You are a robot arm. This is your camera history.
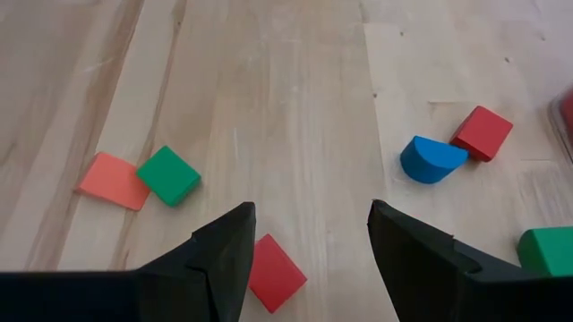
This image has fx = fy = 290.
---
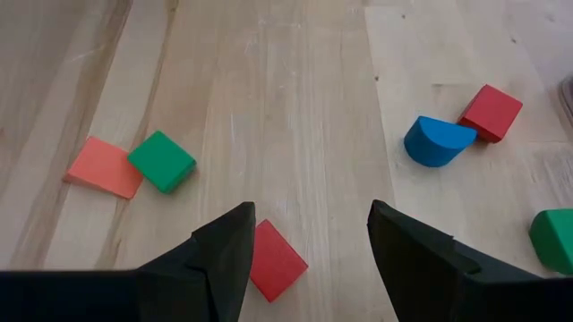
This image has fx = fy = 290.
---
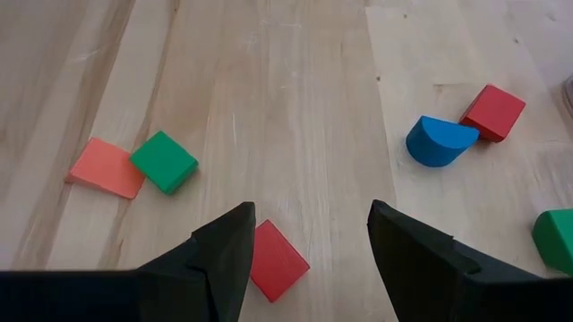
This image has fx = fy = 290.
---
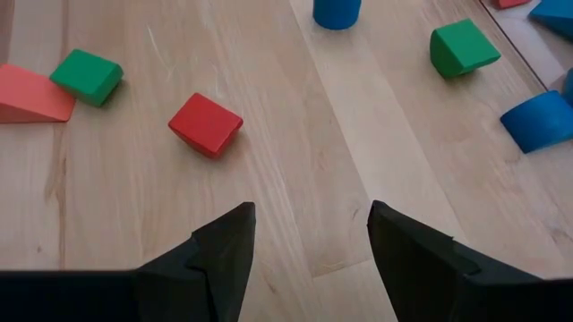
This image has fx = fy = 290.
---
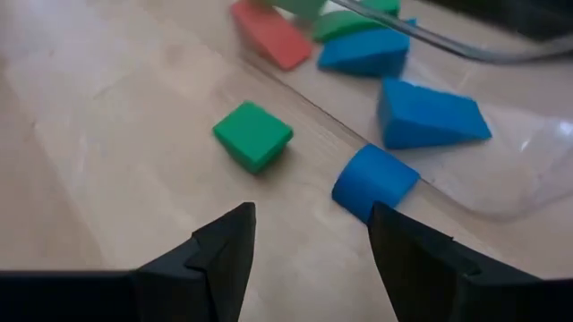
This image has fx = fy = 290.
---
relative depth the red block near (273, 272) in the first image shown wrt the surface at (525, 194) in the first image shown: -1.6 inches
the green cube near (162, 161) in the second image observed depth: 7.7 inches
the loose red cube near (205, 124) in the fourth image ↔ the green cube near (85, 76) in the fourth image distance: 3.8 inches
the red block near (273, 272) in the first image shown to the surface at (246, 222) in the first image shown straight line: 4.1 inches
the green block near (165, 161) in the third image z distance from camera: 7.7 inches
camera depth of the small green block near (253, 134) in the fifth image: 6.5 inches
